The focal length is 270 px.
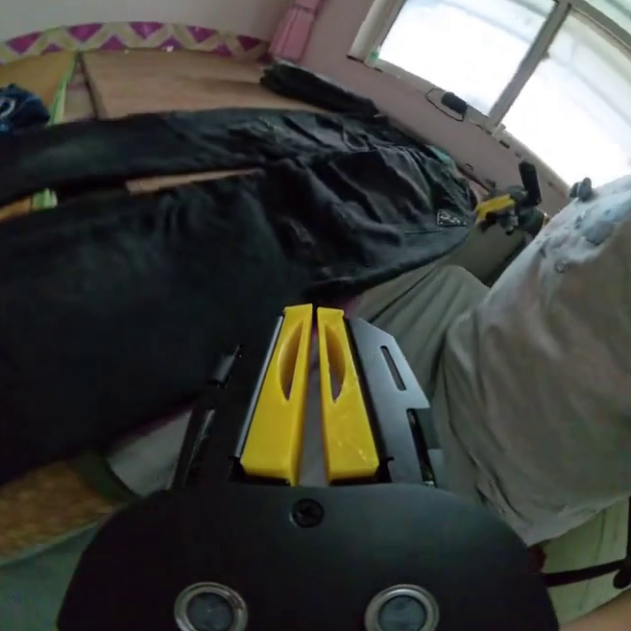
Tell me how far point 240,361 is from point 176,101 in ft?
1.957

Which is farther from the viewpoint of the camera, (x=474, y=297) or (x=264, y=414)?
(x=474, y=297)

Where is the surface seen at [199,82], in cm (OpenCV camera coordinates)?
(-34.4, -68.0, 57.0)

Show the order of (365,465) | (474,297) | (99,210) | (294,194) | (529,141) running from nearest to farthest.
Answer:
(365,465), (99,210), (294,194), (474,297), (529,141)

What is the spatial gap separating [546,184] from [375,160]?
1.364 m

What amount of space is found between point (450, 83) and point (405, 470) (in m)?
2.029

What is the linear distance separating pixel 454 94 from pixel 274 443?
6.175ft

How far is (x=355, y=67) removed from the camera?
1369 millimetres

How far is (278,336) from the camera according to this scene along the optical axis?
0.104 meters

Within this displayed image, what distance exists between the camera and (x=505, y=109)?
1.035 metres

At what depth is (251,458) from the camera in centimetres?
6.3

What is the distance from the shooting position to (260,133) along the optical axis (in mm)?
396

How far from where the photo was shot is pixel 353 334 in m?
0.103

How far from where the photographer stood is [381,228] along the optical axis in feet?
1.157

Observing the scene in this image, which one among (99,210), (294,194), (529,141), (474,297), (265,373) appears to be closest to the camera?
(265,373)

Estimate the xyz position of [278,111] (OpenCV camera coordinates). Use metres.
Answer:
(-0.086, -0.462, 0.510)

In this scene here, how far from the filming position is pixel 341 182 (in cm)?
39.0

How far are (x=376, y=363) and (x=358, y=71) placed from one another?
6.961 feet

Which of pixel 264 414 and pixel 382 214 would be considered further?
pixel 382 214

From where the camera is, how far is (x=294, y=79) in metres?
0.688

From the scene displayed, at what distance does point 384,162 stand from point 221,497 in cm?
54.1

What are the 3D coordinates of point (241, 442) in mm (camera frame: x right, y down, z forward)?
(-20, 34, 67)

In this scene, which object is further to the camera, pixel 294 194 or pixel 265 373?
pixel 294 194
